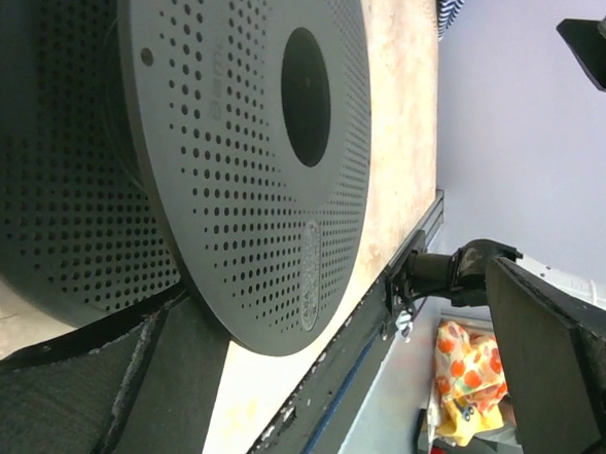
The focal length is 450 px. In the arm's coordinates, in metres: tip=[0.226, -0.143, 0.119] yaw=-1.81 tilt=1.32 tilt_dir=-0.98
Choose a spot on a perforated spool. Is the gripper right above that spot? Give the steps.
Perforated spool: pixel (256, 187)
Going straight down, the gripper lands at: (278, 258)
Gap right in the image ≈ -0.013 m
Gap up in the image ≈ 0.026 m
Image right, in the arm's axes = (cos(yaw), sin(yaw)) = (cos(-1.81), sin(-1.81)) = (-0.237, -0.972)
Image up, in the arm's axes = (-sin(yaw), cos(yaw)) = (0.972, -0.237)
Move = gap right × image right + gap up × image up = -0.013 × (-0.237, -0.972) + 0.026 × (0.972, -0.237) = (0.028, 0.006) m
Target = tip + move = (0.226, -0.143) + (0.028, 0.006) = (0.254, -0.137) m
Length of the move = √(0.028² + 0.006²) = 0.029 m
Lined up (within 0.02 m)? 0.029 ≥ 0.02, so no
